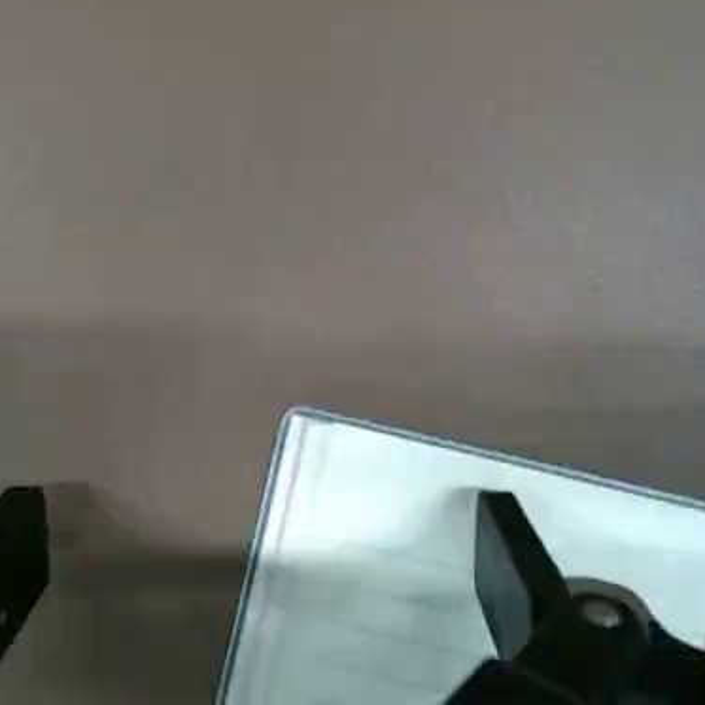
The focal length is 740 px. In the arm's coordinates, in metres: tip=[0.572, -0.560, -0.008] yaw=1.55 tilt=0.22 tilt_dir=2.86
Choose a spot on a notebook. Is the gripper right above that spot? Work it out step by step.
Notebook: at (358, 615)
Going straight down, the gripper lands at: (265, 499)
Offset right in the image ≈ 0.018 m
Offset up in the image ≈ -0.021 m
Image right, in the arm's axes = (cos(yaw), sin(yaw)) = (cos(1.55), sin(1.55)) = (0.021, 1.000)
Image up, in the arm's axes = (-sin(yaw), cos(yaw)) = (-1.000, 0.021)
Move = offset right × image right + offset up × image up = 0.018 × (0.021, 1.000) + (-0.021) × (-1.000, 0.021) = (0.021, 0.018) m
Goal = tip + move = (0.572, -0.560) + (0.021, 0.018) = (0.593, -0.542) m
Length of the move = √(0.021² + 0.018²) = 0.028 m
Lined up (within 0.02 m)? 0.028 ≥ 0.02, so no
